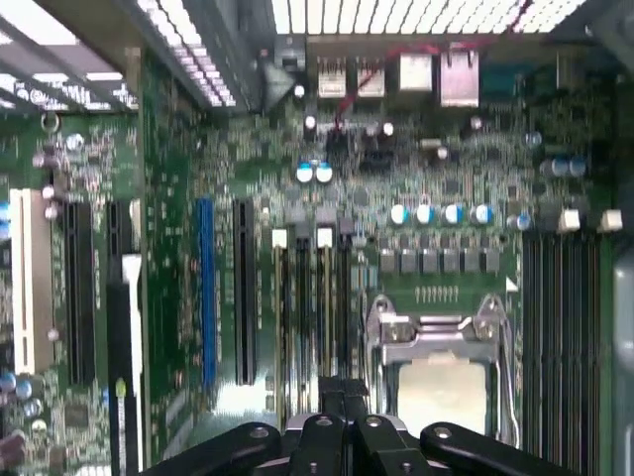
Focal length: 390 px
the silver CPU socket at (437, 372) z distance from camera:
191 mm
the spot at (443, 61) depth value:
166 mm
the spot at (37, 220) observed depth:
183 mm
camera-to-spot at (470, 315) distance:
195 mm
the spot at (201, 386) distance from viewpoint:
181 mm
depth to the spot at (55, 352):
195 mm
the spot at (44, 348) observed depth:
187 mm
